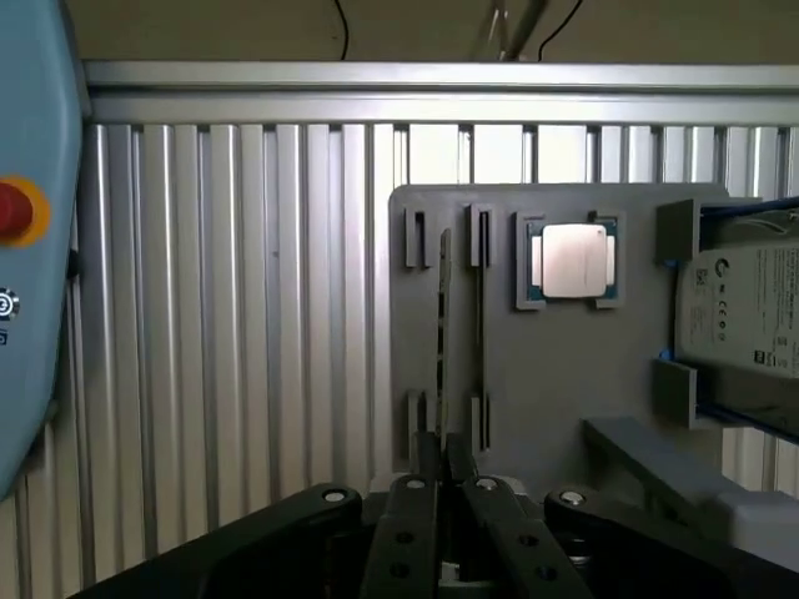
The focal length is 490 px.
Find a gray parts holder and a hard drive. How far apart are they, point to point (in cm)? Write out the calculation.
Gray parts holder: pixel (549, 376), depth: about 30.0 cm
Hard drive: pixel (749, 306), depth: about 23.5 cm
Gap across the image: about 8.8 cm
Depth gap = 30.0 - 23.5 = 6.5 cm
Straight-line distance = sqrt(gap across the image^2 + depth gap^2) = sqrt(8.8^2 + 6.5^2) = 10.9 cm
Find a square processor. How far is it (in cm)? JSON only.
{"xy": [573, 261], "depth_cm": 28.4}
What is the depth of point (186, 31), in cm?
110.9
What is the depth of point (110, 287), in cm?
30.1
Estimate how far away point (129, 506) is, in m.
0.305
